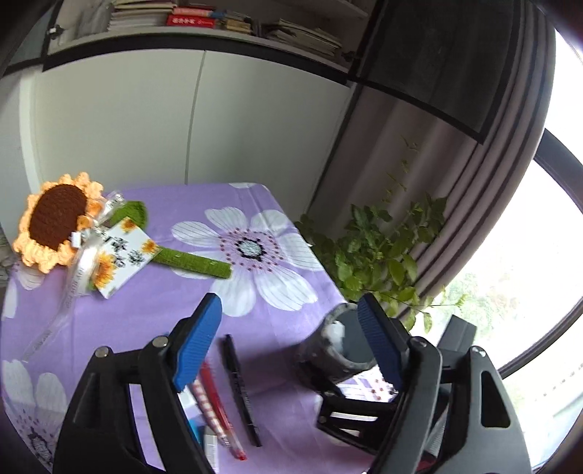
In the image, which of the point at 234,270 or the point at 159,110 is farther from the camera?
the point at 159,110

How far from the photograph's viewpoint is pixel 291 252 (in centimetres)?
39.5

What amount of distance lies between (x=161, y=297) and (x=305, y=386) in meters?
0.21

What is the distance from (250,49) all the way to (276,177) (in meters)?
0.48

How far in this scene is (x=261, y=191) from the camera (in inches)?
20.33

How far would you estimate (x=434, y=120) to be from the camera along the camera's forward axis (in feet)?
1.68

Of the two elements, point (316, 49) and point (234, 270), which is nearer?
point (234, 270)

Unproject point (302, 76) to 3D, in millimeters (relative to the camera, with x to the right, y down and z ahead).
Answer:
(31, -510, 573)

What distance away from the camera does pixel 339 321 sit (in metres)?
0.21

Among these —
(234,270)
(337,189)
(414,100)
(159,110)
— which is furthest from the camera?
(337,189)

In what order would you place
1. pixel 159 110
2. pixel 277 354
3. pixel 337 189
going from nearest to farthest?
pixel 277 354 < pixel 159 110 < pixel 337 189

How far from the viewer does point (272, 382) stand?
220mm

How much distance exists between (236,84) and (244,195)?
344mm

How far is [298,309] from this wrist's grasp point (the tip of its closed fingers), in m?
0.19

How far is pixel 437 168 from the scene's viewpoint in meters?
0.56

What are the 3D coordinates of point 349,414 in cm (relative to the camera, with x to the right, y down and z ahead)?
(5.1, 15.8, 15.0)

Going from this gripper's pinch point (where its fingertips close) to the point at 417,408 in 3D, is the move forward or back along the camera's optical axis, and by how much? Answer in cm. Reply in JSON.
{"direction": "back", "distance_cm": 8.8}

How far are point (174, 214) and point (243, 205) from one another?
14.7 centimetres

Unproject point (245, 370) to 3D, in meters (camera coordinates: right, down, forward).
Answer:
(-0.055, 0.153, 0.222)

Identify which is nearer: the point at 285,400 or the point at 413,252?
the point at 285,400

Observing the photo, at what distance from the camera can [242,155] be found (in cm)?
69.4

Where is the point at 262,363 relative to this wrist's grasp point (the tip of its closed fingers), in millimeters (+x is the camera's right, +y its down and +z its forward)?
(-35, 114, 105)

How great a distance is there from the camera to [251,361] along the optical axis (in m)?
0.23

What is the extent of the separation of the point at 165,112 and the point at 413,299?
2.958ft

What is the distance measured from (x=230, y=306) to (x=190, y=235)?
5.86 inches

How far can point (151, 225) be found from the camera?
13.21 inches

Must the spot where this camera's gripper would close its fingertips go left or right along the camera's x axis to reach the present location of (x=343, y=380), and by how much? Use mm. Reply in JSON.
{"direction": "right", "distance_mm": 52}
